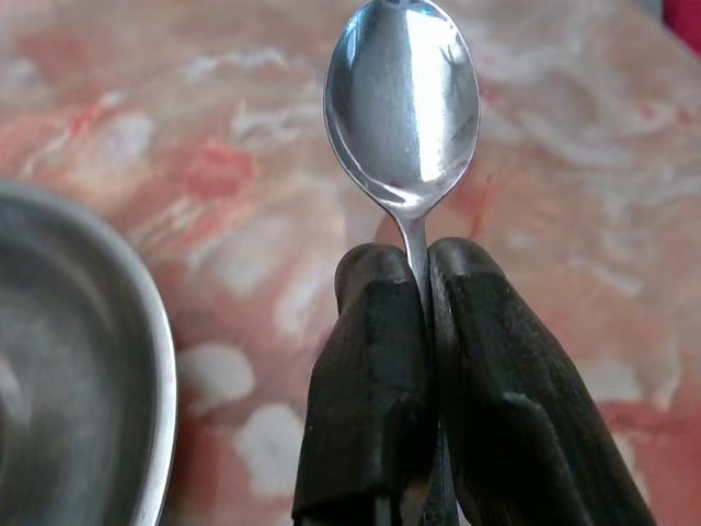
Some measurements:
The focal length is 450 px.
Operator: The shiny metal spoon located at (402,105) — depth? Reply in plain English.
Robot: Maybe 11.0 cm.
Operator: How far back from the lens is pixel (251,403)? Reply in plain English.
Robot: That's 15.3 cm.
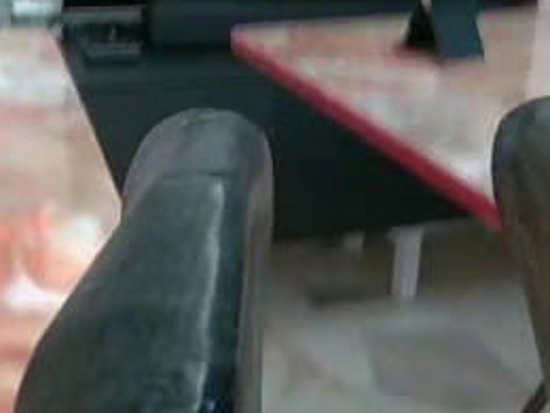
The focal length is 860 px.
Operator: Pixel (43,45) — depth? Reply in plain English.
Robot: Maybe 93.9 cm.
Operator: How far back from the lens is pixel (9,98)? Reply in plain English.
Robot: That's 75.4 cm.
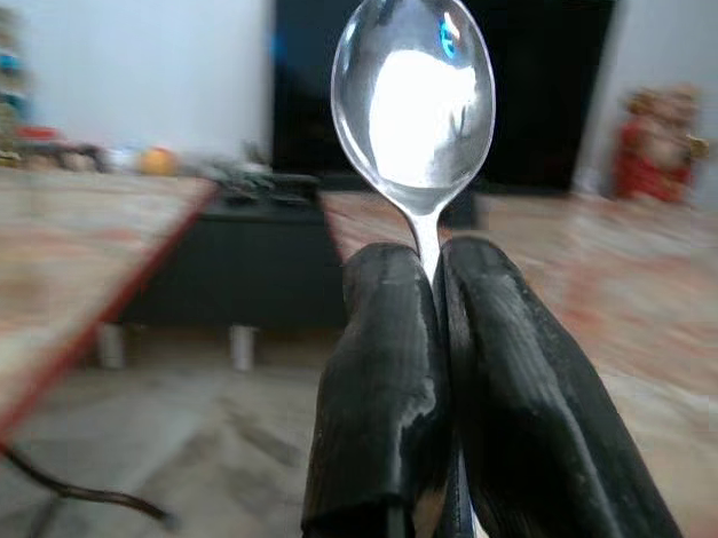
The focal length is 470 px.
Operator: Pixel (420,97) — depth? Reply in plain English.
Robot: Maybe 11.4 cm.
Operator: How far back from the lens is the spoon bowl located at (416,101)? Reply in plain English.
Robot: That's 11.4 cm.
